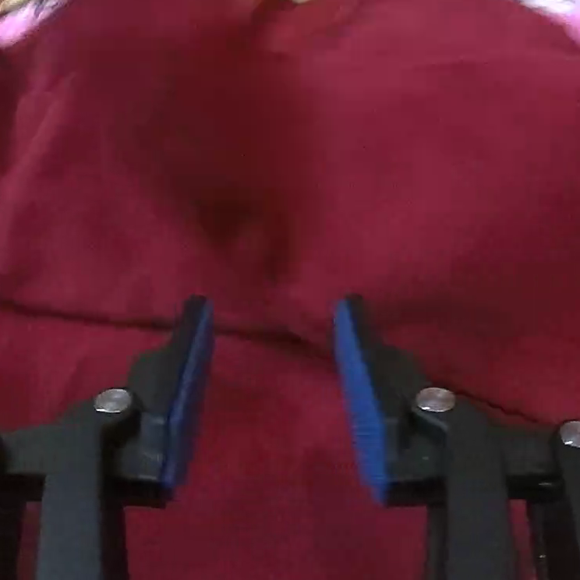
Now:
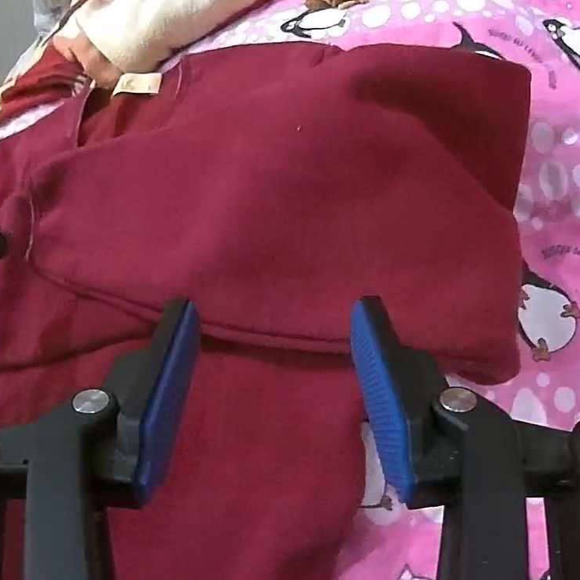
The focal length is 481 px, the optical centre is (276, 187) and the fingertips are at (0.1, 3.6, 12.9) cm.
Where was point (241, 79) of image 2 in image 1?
[440, 25]
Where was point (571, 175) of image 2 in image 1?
out of view
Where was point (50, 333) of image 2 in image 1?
[83, 278]
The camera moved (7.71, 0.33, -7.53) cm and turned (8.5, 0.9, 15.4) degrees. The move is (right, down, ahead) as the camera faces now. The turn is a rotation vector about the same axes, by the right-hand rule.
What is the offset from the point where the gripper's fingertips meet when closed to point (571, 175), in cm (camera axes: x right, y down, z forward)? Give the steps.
Same point in image 1: out of view, so can't triangulate
Depth ≈ 20.3 cm
Right of the camera ≈ 14.4 cm
Down from the camera ≈ -0.6 cm
Offset = (right, down, depth) − fingertips = (14.4, -0.6, 20.3) − (0.1, 3.6, 12.9) = (14.3, -4.2, 7.4) cm
Would the fingertips close on that exact spot? no
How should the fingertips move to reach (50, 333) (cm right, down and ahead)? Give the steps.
Same point in image 1: (83, 278)
Lens distortion: too large to triangulate
Depth ≈ 26.5 cm
Right of the camera ≈ -14.1 cm
Down from the camera ≈ 9.0 cm
Offset = (right, down, depth) − fingertips = (-14.1, 9.0, 26.5) − (0.1, 3.6, 12.9) = (-14.2, 5.4, 13.6) cm
Would the fingertips close on that exact spot? no
